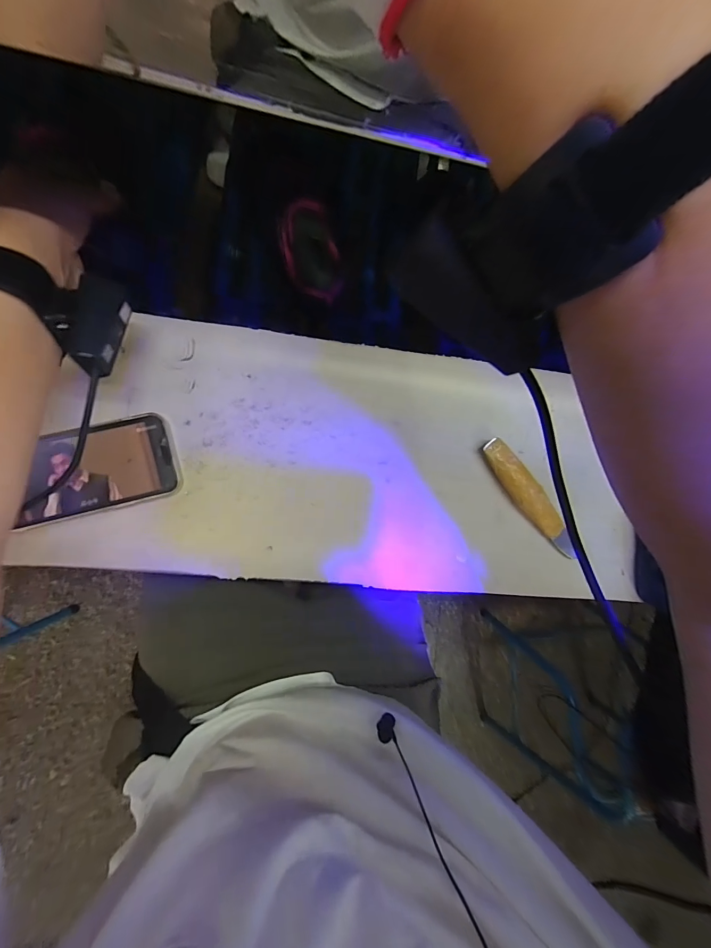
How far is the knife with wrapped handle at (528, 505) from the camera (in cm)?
43.1
